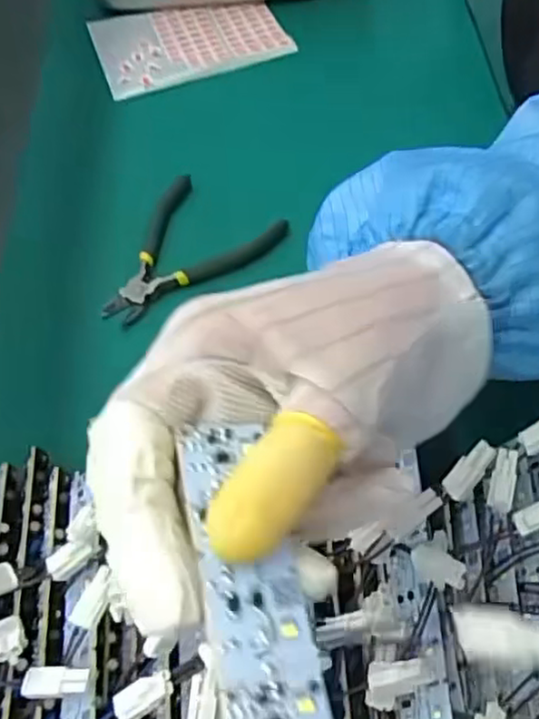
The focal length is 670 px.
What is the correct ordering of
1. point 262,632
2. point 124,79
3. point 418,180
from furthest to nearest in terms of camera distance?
point 124,79
point 418,180
point 262,632

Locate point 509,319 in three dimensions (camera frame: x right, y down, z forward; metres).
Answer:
(0.083, -0.014, 0.226)

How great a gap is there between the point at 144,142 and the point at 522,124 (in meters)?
0.359

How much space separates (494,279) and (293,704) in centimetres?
14.4

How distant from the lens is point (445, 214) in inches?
8.96

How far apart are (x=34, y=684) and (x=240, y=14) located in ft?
1.865

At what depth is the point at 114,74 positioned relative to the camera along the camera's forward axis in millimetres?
596

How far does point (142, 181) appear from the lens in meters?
0.615

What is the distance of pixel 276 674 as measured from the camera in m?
0.148

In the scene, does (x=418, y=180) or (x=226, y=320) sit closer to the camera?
(x=226, y=320)

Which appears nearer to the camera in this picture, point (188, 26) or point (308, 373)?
point (308, 373)

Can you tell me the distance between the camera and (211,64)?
1.934 ft

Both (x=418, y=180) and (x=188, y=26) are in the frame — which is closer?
(x=418, y=180)

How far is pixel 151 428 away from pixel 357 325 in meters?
0.060

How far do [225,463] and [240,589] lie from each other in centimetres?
3.2

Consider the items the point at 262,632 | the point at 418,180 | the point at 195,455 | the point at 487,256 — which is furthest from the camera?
the point at 418,180

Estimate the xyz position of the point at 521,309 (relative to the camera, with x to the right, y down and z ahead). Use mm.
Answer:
(87, -17, 223)

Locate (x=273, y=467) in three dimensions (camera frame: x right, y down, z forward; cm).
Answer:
(0.2, 2.6, 16.0)

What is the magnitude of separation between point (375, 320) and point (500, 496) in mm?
127

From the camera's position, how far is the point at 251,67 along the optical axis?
1.919 feet

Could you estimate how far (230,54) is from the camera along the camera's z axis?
23.52 inches

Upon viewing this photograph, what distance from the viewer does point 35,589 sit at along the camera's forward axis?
0.321 metres

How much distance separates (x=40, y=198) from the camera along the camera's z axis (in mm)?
622
